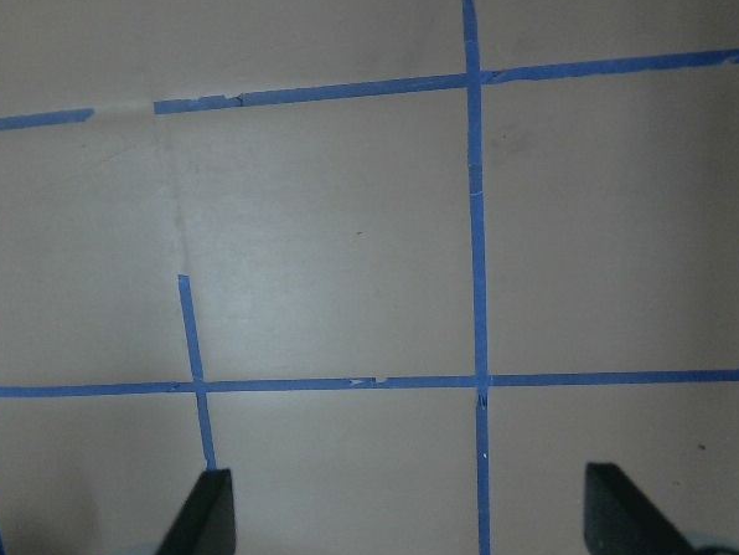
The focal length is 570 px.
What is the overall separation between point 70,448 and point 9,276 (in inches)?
6.69

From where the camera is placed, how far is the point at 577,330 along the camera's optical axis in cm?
45.9

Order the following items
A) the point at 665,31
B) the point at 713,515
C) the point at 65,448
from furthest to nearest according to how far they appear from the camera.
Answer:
the point at 65,448
the point at 713,515
the point at 665,31

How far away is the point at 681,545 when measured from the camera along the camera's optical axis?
4.41 inches

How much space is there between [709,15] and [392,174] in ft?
0.81

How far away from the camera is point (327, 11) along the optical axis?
1.379ft

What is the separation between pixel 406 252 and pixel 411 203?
0.131 feet

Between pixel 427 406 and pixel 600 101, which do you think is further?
pixel 427 406

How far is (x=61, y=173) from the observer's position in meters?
0.47

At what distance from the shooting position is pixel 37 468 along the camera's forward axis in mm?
549

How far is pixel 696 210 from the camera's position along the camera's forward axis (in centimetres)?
42.7

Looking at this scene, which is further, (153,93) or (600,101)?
(153,93)

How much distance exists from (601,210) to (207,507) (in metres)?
0.39

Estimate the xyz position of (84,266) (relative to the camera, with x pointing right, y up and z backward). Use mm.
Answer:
(-245, 10, -492)

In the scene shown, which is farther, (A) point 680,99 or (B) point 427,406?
(B) point 427,406

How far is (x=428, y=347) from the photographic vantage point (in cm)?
47.6

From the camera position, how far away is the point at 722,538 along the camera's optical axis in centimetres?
48.9

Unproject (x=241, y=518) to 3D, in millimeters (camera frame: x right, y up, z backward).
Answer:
(-119, -224, -537)

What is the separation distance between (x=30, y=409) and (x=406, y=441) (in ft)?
1.15

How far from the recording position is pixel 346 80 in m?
0.43

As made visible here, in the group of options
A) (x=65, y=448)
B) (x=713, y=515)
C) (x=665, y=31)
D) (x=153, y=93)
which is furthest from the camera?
(x=65, y=448)

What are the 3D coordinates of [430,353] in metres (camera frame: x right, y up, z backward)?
(0.051, -0.063, -0.477)

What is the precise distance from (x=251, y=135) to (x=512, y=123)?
201 mm
